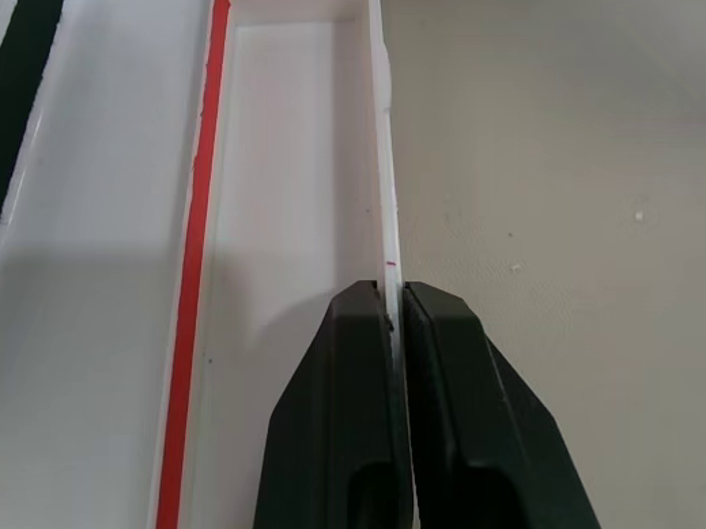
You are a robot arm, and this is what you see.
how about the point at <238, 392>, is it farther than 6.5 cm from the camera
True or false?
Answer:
True.
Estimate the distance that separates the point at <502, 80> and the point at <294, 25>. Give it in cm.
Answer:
I get 5.8 cm.
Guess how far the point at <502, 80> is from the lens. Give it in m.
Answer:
I'd estimate 0.135 m.
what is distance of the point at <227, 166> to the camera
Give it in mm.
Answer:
The depth is 126 mm.
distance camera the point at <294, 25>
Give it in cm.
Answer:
Somewhere near 14.5 cm.
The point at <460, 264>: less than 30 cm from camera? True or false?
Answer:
True.
